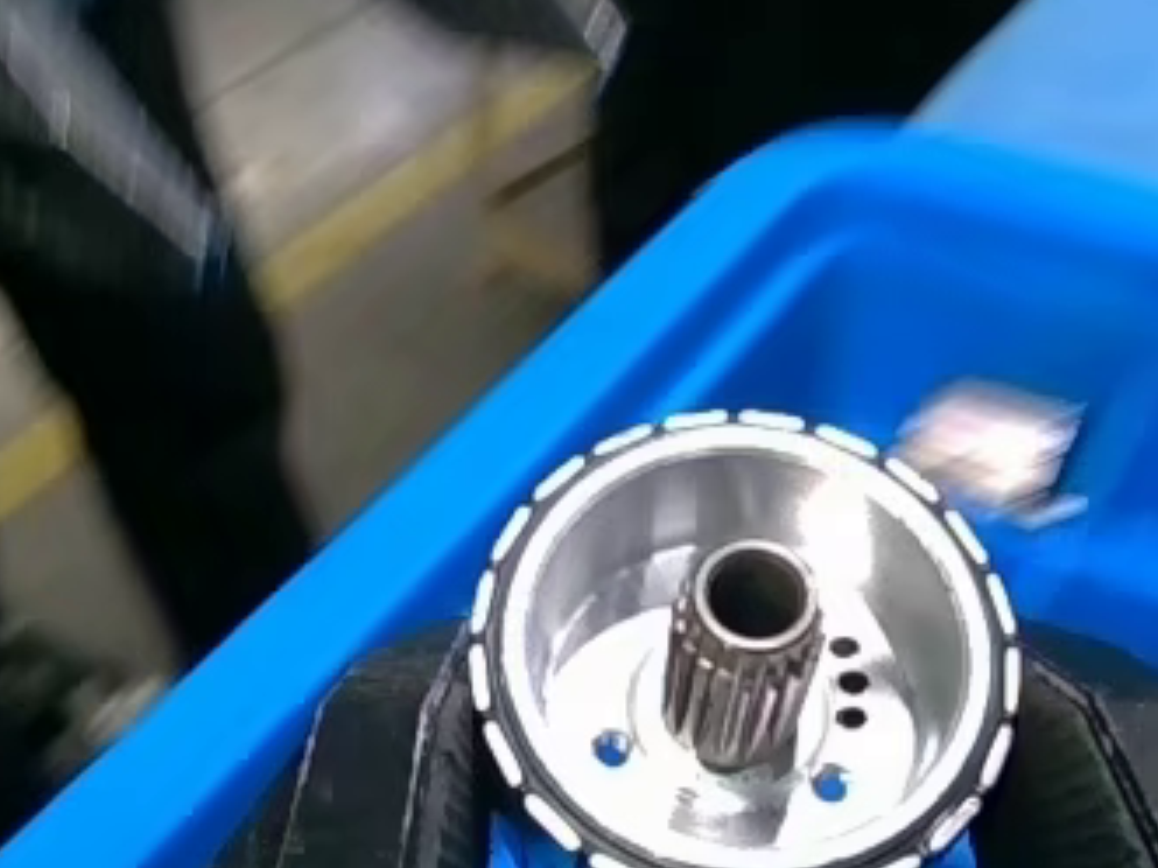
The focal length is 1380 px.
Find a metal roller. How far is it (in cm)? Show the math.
Position in the image: (743, 642)
Opposite edges: (527, 867), (937, 491)
Size in pixels = sqrt((937 - 527)**2 + (867 - 491)**2) = 556 px
True size ~ 3.7 cm
Distance = focal length * true size / size in pixels = 1380 * 3.7 / 556 = 9.2 cm
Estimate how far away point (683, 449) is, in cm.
9.7
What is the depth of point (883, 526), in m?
0.094
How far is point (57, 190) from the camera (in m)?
0.128
